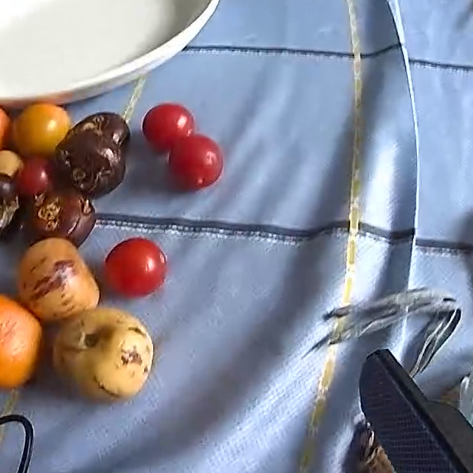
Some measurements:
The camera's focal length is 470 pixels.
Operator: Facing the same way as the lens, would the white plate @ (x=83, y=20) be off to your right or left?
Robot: Left.
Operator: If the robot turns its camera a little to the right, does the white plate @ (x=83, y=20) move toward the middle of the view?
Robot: No.
